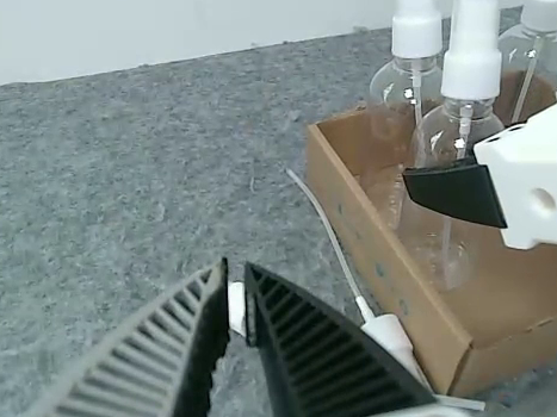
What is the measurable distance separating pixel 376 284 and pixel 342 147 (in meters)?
0.080

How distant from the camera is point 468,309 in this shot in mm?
253

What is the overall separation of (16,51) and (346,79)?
24.4cm

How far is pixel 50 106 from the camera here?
0.340m

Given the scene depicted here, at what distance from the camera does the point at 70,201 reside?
0.283 meters

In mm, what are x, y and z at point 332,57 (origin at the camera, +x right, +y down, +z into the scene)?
(39, -109, 386)

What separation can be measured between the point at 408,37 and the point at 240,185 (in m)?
0.118

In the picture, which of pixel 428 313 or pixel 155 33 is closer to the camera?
pixel 428 313

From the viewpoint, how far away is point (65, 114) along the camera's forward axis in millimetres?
336

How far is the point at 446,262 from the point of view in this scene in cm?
26.5

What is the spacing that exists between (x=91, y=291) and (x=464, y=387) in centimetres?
16.2

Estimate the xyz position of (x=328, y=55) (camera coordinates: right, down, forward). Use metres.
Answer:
(0.036, -0.111, 0.387)

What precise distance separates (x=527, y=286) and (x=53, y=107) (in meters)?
0.291

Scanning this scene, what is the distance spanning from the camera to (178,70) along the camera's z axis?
0.368 meters

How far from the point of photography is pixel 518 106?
30.3 centimetres

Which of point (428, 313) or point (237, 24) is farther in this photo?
point (237, 24)

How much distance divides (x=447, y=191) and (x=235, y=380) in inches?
4.38

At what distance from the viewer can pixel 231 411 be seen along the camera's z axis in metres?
0.214

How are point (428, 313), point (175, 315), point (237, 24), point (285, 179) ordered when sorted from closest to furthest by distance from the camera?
point (175, 315)
point (428, 313)
point (285, 179)
point (237, 24)

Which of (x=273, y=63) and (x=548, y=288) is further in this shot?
(x=273, y=63)

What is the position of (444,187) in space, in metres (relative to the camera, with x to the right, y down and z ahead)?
(0.059, -0.008, 0.194)

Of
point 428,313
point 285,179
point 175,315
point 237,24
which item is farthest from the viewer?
point 237,24

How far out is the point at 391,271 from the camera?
0.227 meters
